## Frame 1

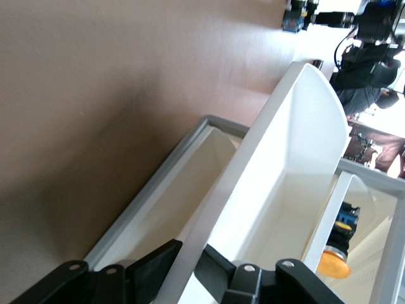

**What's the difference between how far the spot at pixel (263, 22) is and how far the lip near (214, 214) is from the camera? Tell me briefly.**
Estimated 28.1 cm.

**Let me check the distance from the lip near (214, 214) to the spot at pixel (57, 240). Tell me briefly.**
They're about 19.9 cm apart.

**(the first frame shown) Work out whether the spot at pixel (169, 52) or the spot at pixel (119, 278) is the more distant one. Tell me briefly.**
The spot at pixel (169, 52), it's more distant.

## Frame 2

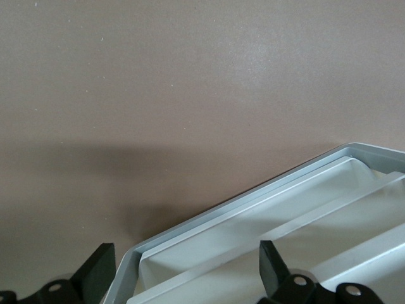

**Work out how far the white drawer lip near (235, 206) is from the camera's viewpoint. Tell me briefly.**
25.8 cm from the camera.

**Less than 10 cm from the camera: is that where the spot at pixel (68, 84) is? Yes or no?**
No

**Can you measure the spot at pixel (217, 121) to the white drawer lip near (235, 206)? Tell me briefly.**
I'd say 9.1 cm.

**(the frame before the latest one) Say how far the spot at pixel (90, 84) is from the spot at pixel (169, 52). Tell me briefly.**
10.0 cm

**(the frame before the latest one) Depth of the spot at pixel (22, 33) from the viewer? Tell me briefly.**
Somewhere near 16.2 cm.

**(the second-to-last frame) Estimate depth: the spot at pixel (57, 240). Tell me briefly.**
Maybe 25.2 cm.

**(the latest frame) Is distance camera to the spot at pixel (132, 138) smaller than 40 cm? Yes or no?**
Yes

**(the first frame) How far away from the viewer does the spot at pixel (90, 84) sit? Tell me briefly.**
Maybe 21.4 cm.

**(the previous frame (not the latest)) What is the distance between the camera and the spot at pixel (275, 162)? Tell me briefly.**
Its depth is about 28.0 cm.

